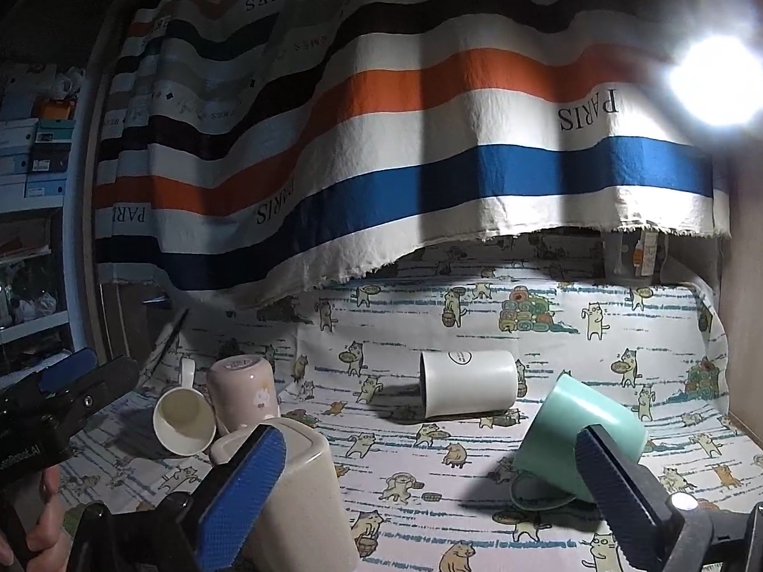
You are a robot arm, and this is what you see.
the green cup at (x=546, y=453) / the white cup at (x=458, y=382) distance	16 cm
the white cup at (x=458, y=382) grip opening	7 cm
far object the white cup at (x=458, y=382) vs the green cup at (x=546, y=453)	the white cup
